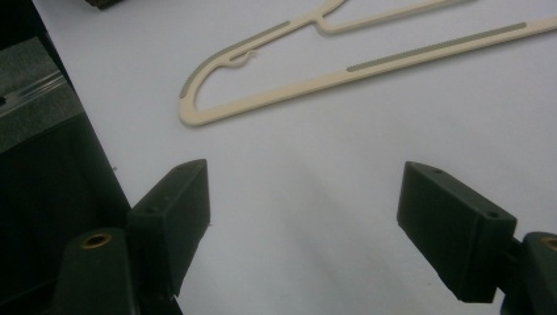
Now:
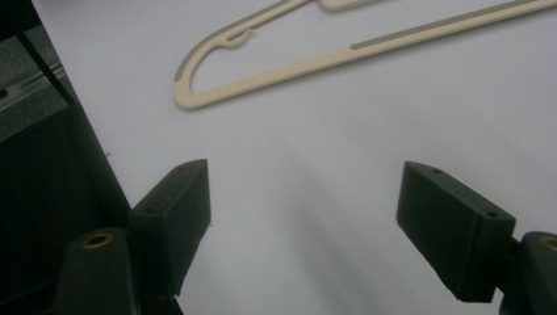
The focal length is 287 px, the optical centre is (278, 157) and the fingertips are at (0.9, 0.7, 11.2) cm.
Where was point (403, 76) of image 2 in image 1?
[397, 97]
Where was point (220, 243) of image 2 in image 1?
[219, 244]
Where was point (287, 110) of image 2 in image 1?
[287, 128]
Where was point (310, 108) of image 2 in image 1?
[309, 126]
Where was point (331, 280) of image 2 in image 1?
[330, 283]
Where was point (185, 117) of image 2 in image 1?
[190, 133]
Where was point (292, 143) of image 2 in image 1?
[292, 157]
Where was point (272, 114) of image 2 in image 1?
[273, 131]
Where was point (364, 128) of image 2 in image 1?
[361, 144]
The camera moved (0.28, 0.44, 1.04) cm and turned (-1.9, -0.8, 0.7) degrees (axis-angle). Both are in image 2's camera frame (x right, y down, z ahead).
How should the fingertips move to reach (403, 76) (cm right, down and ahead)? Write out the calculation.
In image 1: (397, 97)
Lens distortion: small
Without the rotation = (397, 97) rotated by (1.9, 0.8, -0.7) degrees = (402, 85)
Parallax in y = 85 - 76 = 9 px, too small to triangulate
Depth ~ 20.3 cm
Right of the camera ~ 9.0 cm
Down from the camera ~ -5.8 cm
Offset = (right, down, depth) - fingertips = (9.0, -5.8, 20.3) - (0.9, 0.7, 11.2) = (8.1, -6.5, 9.1) cm
Between the fingers? no
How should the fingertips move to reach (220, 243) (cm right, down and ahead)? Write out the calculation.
In image 1: (219, 244)
Lens distortion: small
Without the rotation = (219, 244) rotated by (1.9, 0.8, -0.7) degrees = (225, 234)
Parallax in y = 234 - 243 = -9 px, too small to triangulate
Depth ~ 16.7 cm
Right of the camera = (x - centre x) * depth / focal length = (220 - 278) * 16.7 / 287 = -3.4 cm
Down from the camera = (y - centre y) * depth / focal length = (243 - 157) * 16.7 / 287 = 5.0 cm
Offset = (right, down, depth) - fingertips = (-3.4, 5.0, 16.7) - (0.9, 0.7, 11.2) = (-4.3, 4.3, 5.5) cm
Between the fingers? no
